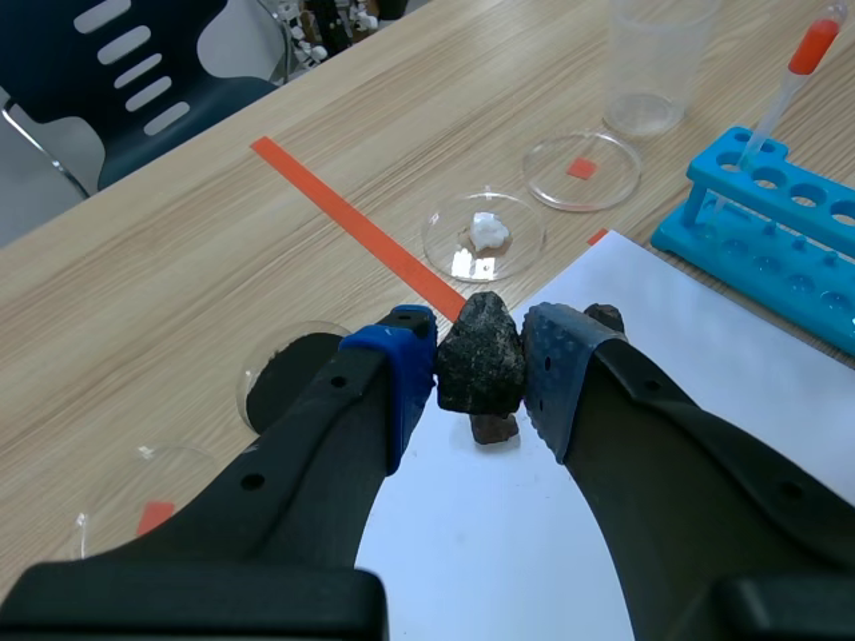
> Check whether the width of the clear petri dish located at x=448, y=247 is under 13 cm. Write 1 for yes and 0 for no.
1
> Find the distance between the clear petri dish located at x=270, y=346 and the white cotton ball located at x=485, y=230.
17.6 cm.
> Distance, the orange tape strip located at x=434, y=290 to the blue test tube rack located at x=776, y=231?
23.2 cm.
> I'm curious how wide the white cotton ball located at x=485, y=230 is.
2.8 cm.
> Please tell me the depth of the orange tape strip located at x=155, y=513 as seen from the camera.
31.5 cm.
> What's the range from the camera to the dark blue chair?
106.9 cm.
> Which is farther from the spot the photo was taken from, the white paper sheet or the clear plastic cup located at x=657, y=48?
The clear plastic cup.
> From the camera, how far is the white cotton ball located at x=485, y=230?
38.6 cm.
